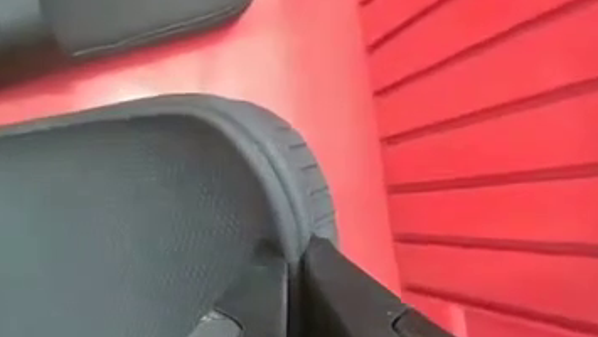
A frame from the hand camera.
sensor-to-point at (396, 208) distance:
37.0 centimetres.
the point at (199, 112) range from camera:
12.7 centimetres.
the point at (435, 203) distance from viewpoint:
33.3 centimetres.
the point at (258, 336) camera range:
6.6 centimetres.
